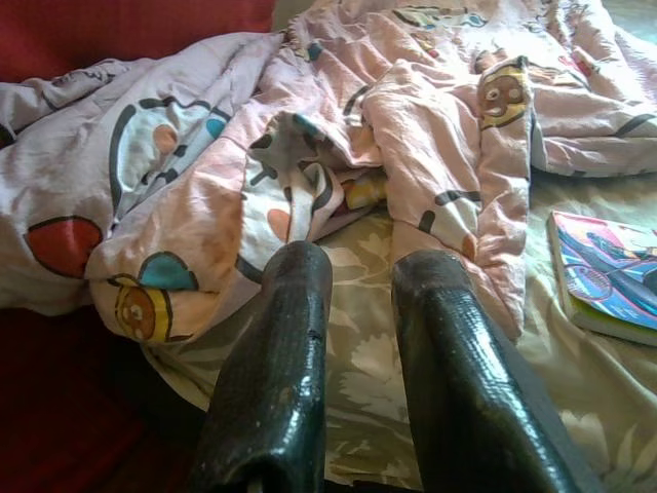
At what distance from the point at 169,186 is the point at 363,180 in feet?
0.658

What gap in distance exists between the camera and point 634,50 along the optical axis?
0.751 m

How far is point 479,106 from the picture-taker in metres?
0.425

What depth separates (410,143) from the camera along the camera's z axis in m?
0.386

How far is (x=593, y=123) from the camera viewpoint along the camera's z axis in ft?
1.534

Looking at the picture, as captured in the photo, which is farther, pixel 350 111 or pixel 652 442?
pixel 350 111

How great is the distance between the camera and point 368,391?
353 millimetres

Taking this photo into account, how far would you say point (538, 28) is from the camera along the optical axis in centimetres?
89.2

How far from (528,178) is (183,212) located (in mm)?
325

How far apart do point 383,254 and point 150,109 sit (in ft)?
0.965

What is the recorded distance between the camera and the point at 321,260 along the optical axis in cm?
9.6

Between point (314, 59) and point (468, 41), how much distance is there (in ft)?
1.057

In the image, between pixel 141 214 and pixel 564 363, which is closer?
pixel 564 363

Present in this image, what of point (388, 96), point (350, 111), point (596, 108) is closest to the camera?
point (388, 96)

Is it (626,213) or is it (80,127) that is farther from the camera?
(626,213)

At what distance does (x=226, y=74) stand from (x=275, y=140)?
8.94 inches

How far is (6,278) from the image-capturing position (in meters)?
0.366

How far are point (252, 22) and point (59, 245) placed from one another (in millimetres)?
544

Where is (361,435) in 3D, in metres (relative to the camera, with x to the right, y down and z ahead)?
(0.034, 0.191, 0.415)

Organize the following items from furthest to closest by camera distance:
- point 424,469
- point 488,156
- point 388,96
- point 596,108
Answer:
1. point 596,108
2. point 388,96
3. point 488,156
4. point 424,469

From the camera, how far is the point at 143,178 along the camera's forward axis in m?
0.416

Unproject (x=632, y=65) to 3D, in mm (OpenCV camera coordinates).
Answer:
(540, -323, 719)

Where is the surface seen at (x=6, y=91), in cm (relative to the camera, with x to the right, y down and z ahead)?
(-31.3, -15.1, 39.9)
